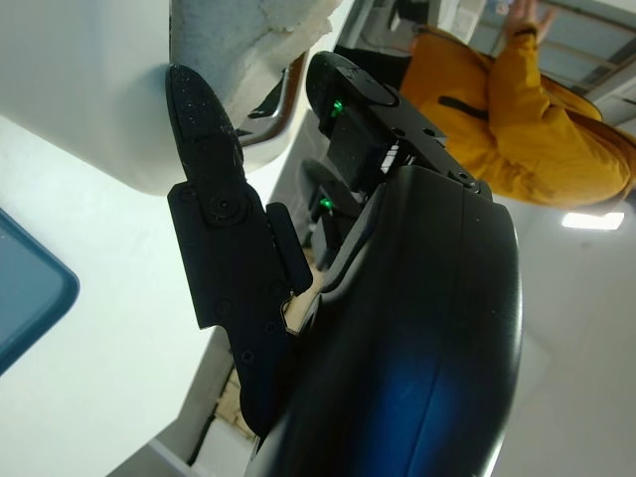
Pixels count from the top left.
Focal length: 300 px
Depth to the spot at (164, 183), please. Tell me briefly.
Looks like 0.114m.

Depth to the spot at (172, 149), please. Tell me briefly.
Looks like 0.108m.

Depth to the spot at (38, 323), please. Tell me briefly.
Looks like 0.271m.

